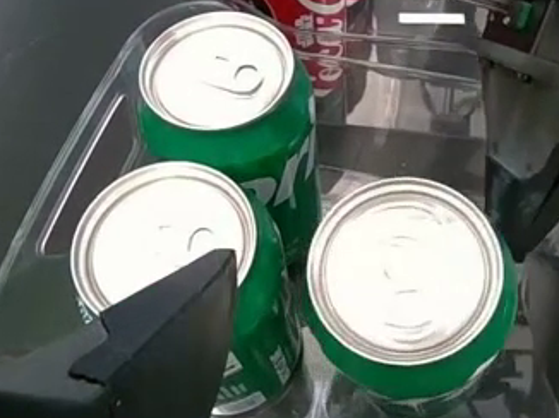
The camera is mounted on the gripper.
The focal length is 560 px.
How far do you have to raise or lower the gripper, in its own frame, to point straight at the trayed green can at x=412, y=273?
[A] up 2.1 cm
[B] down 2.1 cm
B
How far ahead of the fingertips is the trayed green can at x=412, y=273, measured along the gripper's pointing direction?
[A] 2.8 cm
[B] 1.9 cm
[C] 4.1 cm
C
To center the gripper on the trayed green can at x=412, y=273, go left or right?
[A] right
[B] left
A
